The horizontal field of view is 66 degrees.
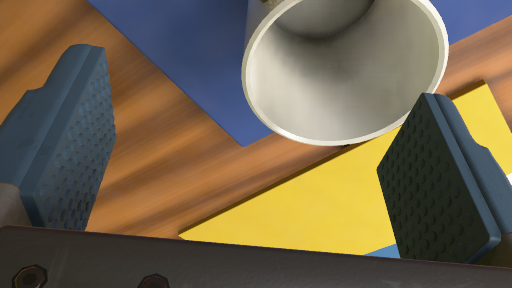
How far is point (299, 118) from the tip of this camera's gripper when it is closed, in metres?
0.072

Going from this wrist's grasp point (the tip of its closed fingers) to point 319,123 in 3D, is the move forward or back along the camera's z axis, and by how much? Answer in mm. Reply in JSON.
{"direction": "forward", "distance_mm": 71}

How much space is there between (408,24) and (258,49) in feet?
0.241

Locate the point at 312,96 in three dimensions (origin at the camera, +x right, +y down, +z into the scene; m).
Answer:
(0.031, -0.026, 0.215)

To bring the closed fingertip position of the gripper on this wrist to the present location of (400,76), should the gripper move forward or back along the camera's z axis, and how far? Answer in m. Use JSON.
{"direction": "forward", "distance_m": 0.062}

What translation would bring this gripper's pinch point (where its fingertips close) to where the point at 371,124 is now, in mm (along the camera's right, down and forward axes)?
(55, 0, 62)

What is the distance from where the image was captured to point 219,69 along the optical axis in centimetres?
27.8

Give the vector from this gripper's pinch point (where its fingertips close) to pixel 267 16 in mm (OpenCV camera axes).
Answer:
(3, -38, 15)

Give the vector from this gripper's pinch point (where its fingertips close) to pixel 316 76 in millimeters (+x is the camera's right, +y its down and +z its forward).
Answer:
(33, -30, 96)

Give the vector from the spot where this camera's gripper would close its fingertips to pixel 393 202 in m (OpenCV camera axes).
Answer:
(0.044, 0.028, 0.001)

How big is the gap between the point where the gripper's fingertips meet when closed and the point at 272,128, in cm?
5.5

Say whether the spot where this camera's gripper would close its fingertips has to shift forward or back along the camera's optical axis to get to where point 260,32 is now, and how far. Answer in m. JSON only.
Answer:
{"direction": "forward", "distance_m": 0.019}

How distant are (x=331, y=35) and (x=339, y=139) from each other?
3.49 inches

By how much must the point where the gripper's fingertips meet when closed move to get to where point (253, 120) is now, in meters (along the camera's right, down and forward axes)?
(-0.003, -0.009, 0.181)

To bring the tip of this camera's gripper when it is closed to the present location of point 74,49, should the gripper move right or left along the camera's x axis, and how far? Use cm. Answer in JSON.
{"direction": "left", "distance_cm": 5.0}

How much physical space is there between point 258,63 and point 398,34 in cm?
7.3

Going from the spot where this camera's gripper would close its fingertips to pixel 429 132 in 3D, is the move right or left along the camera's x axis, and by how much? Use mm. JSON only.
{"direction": "right", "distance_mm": 49}

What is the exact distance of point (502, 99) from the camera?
13.03 inches

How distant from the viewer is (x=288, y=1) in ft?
0.466

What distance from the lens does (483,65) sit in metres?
0.307
